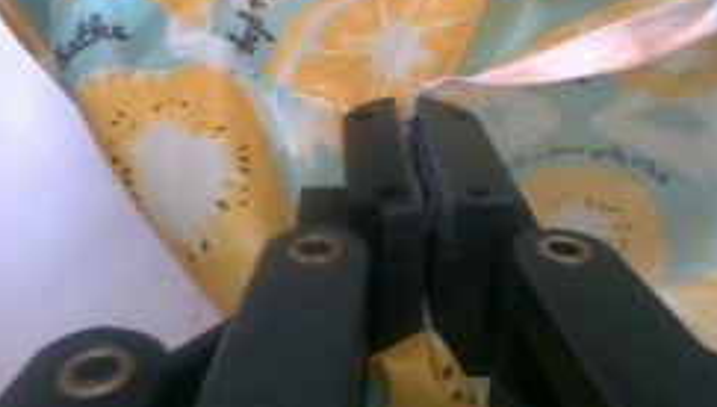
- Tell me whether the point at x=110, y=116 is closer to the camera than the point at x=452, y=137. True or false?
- False
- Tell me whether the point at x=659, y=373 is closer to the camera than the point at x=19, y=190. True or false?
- True
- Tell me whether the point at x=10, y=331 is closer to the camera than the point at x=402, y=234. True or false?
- False
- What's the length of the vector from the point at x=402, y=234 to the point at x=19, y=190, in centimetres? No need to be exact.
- 18 cm
